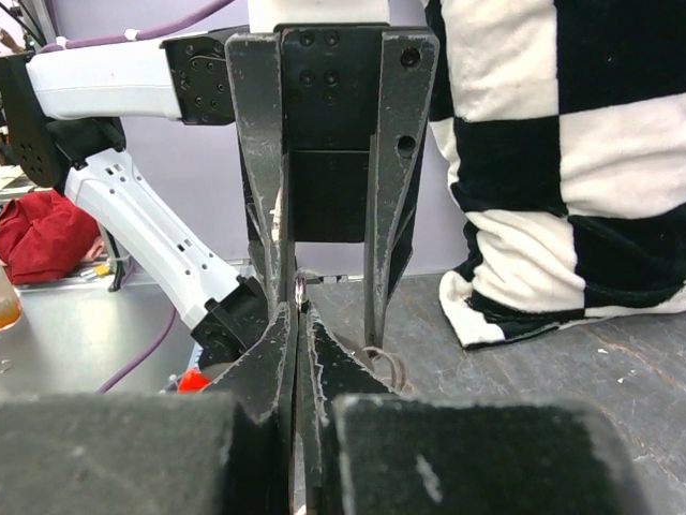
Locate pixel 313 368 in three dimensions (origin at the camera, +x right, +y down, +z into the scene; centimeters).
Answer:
(-0.6, 2.2, 9.1)

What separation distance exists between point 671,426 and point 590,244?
8.00 inches

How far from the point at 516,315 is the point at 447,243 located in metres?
0.22

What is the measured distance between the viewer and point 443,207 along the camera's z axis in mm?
768

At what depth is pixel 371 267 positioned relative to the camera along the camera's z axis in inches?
6.86

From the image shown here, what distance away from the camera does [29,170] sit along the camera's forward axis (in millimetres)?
428

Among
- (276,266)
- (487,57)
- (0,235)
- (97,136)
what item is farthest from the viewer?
(0,235)

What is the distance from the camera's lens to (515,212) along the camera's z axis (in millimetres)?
590

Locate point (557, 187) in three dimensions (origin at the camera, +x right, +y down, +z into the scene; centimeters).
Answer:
(24.1, -7.9, 54.2)

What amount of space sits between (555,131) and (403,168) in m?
0.39

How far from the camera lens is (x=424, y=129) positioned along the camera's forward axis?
0.18 m

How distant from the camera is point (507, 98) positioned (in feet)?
1.67

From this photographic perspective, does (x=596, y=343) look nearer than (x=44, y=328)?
Yes

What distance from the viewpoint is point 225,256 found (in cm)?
80.3

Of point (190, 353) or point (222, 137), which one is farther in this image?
point (222, 137)

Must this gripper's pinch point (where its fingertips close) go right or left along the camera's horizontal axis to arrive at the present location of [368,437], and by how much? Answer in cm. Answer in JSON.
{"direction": "right", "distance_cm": 1.6}

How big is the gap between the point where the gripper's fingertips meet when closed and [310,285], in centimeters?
58.5

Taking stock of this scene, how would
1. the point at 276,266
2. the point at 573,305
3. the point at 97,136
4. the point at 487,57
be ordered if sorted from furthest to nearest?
1. the point at 573,305
2. the point at 487,57
3. the point at 97,136
4. the point at 276,266

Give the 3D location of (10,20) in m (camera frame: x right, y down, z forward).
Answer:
(-0.431, -0.307, 0.562)

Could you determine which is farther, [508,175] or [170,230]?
[508,175]

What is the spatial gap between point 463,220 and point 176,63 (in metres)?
0.57

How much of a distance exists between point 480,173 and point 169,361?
464 mm

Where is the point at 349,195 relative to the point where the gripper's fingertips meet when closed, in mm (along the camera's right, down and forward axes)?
(17, -46, 70)

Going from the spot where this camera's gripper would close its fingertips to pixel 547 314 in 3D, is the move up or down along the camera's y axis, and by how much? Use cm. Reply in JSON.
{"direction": "down", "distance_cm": 5.5}

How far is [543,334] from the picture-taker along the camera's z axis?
612 mm

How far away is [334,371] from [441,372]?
50.1cm

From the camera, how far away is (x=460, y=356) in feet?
1.91
